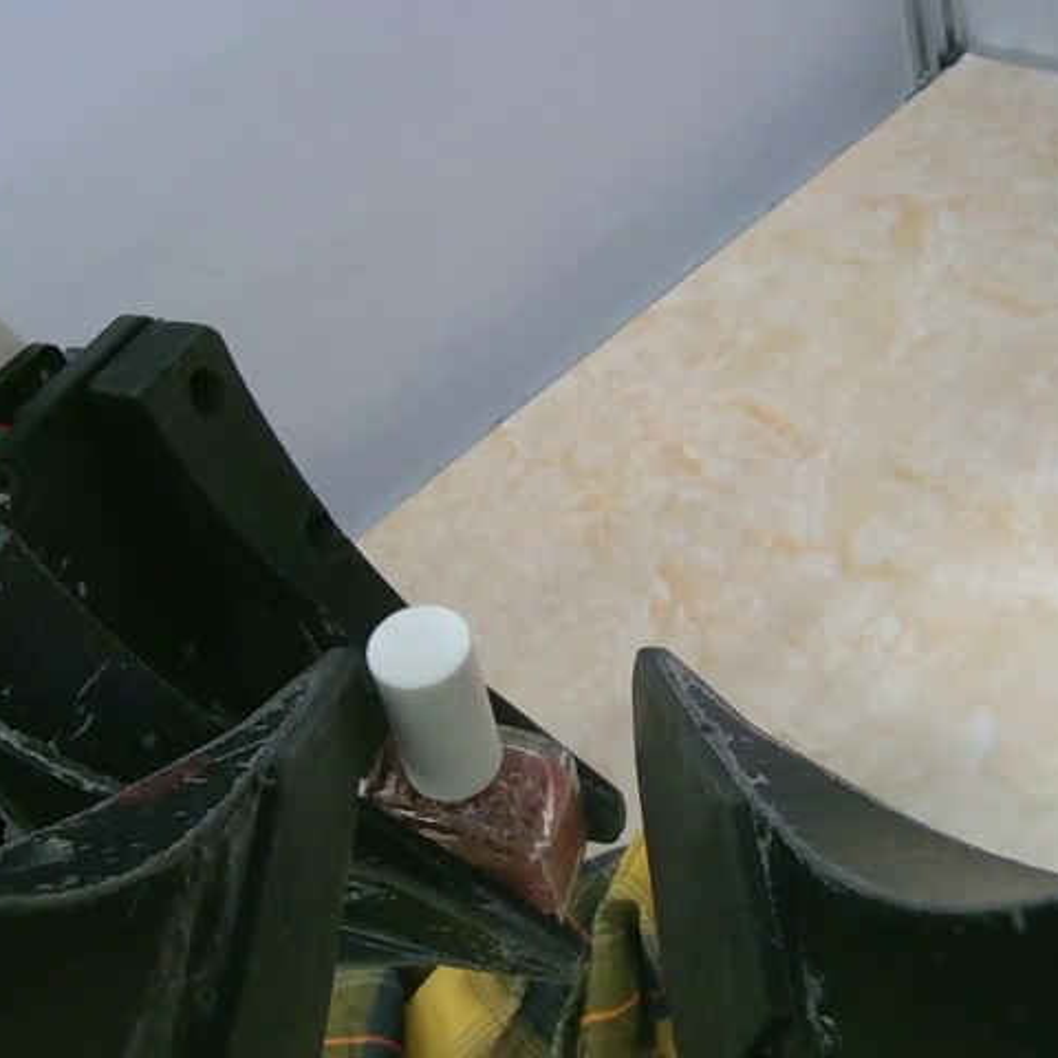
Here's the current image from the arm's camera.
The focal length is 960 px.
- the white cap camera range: 13.5cm
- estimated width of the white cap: 1.4cm
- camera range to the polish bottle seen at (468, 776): 15.0cm
